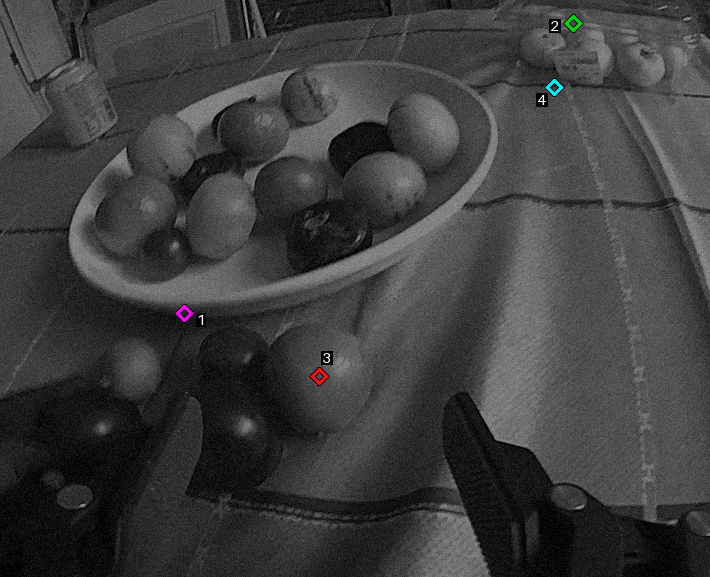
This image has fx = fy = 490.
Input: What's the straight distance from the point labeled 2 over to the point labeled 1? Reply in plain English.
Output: It comes to 15.7 in.
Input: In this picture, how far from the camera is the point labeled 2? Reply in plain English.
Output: Close to 14.0 in.
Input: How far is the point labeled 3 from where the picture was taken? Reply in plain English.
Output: Around 6.1 in.
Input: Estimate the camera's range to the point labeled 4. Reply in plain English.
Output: Approximately 13.3 in.
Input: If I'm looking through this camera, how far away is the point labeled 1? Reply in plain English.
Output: Depth: 7.9 in.
